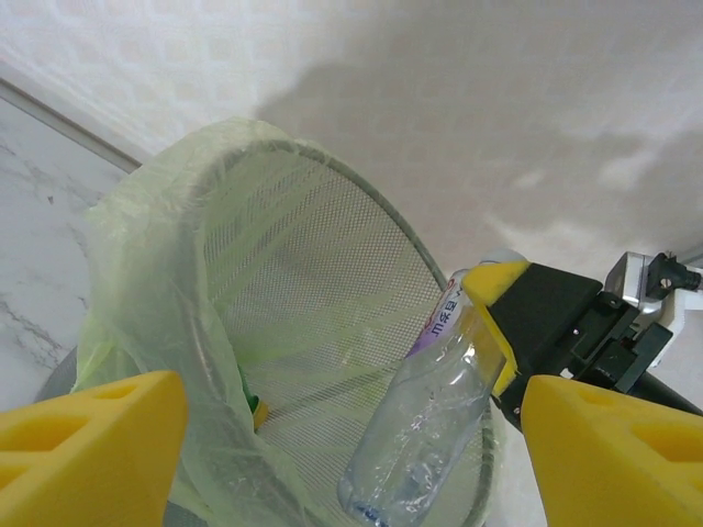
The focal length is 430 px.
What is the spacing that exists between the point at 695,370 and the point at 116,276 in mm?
838

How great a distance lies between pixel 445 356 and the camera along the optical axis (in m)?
0.258

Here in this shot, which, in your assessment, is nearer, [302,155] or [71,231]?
[302,155]

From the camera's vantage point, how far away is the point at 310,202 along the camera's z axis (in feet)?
1.128

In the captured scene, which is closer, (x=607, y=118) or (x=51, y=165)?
(x=51, y=165)

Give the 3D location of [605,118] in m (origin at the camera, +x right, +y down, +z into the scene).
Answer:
(0.312, -0.176, 0.520)

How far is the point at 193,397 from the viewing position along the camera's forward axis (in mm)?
156

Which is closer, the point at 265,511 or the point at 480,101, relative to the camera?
the point at 265,511

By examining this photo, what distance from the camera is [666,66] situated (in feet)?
1.548

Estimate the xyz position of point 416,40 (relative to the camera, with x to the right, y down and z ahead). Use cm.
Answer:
(7.0, -23.2, 44.8)

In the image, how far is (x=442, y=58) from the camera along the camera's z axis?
0.463m

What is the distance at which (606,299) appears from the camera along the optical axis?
21.8cm

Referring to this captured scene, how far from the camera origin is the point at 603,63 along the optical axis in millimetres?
467

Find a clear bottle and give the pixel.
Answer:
[423,428]

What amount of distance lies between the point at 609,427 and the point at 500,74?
1.603ft

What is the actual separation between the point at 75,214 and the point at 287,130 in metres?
0.254

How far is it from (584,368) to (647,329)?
0.036 m

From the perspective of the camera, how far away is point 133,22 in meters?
0.432
